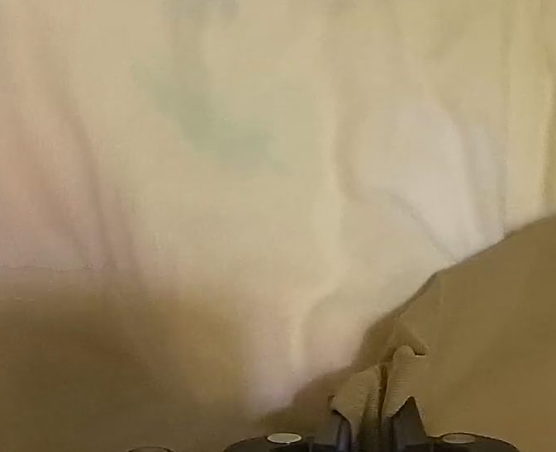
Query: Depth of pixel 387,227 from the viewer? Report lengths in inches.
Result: 7.8 in
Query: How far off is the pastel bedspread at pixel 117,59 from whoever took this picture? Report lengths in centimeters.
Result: 19.6 cm
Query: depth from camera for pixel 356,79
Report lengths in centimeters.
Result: 22.0 cm
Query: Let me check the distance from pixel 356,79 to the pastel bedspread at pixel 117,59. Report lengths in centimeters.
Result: 8.6 cm
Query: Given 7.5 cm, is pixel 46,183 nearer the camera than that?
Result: no
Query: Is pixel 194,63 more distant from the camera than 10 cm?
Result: yes
